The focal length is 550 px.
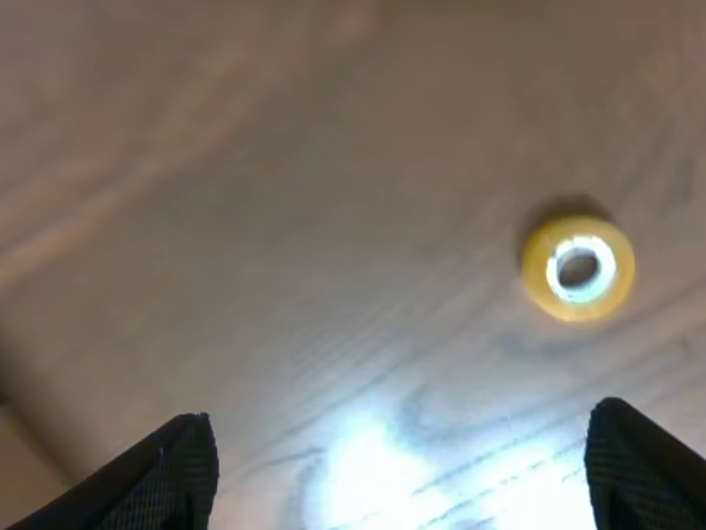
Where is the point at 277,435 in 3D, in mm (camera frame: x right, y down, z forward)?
(-43, 99, 327)

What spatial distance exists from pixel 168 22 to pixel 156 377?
0.653 feet

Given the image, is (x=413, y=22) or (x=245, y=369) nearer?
(x=413, y=22)

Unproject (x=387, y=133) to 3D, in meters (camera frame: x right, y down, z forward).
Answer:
(0.020, -0.072, 0.298)

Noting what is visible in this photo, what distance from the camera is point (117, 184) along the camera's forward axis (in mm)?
317

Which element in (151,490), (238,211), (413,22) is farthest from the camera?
(238,211)

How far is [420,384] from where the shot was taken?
0.315m

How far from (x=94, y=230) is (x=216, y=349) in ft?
0.316

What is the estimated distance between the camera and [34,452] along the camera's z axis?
1.109 ft

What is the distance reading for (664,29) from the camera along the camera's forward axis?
276mm

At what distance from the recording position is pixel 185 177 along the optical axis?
0.313 meters

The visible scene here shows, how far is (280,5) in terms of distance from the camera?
0.969ft

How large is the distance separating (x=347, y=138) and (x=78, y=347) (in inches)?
7.76

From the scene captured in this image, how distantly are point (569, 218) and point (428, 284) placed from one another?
8.5 cm

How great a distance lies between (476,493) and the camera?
32.0 cm

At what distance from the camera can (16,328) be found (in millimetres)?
335

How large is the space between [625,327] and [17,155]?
35.5 centimetres

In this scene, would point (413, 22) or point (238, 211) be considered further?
point (238, 211)

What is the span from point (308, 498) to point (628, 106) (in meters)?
0.287

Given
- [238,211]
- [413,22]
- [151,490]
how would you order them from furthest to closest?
[238,211]
[413,22]
[151,490]

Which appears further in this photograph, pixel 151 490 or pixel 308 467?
pixel 308 467

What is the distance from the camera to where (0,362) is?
33.8 cm

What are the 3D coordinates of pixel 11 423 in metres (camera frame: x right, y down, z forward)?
(-0.199, 0.093, 0.338)
